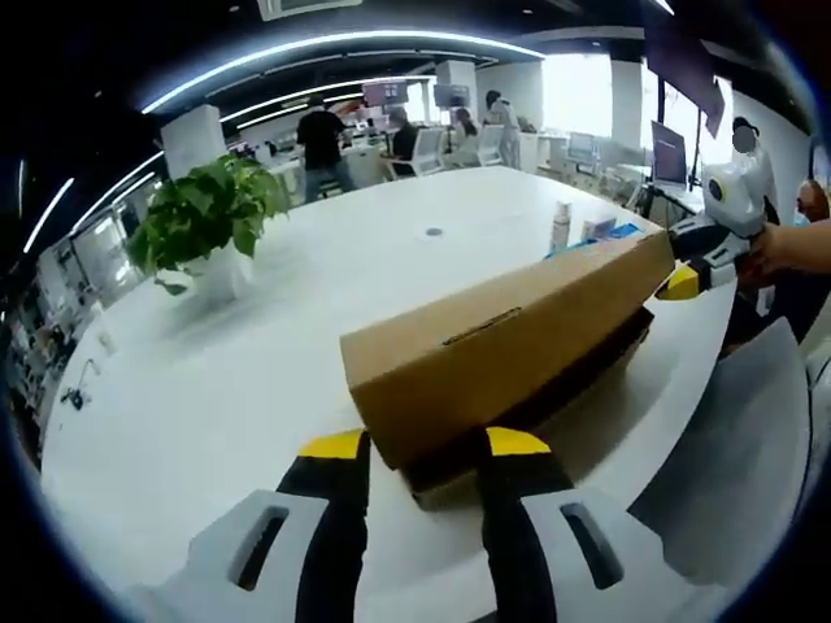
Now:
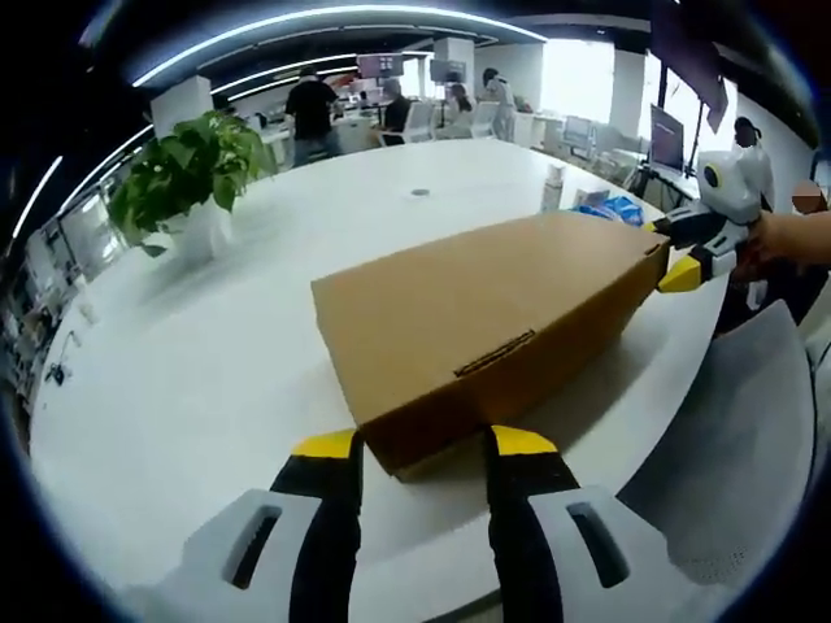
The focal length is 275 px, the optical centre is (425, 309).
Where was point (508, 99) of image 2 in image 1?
[512, 121]
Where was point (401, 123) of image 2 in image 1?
[410, 151]
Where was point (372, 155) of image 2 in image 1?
[383, 189]
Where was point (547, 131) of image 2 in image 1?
[552, 150]
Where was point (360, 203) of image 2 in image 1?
[376, 243]
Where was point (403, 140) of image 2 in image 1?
[412, 169]
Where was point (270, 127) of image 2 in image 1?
[280, 156]
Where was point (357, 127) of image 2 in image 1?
[366, 156]
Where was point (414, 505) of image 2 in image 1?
[437, 532]
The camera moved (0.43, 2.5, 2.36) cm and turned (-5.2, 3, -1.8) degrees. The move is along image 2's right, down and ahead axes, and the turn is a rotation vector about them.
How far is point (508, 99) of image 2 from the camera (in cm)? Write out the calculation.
In image 1: (512, 121)
Lens distortion: too large to triangulate
Depth by eye: about 263.0 cm
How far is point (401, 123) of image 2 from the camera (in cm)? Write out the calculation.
In image 1: (410, 151)
Lens distortion: too large to triangulate
Depth by eye: about 227.0 cm
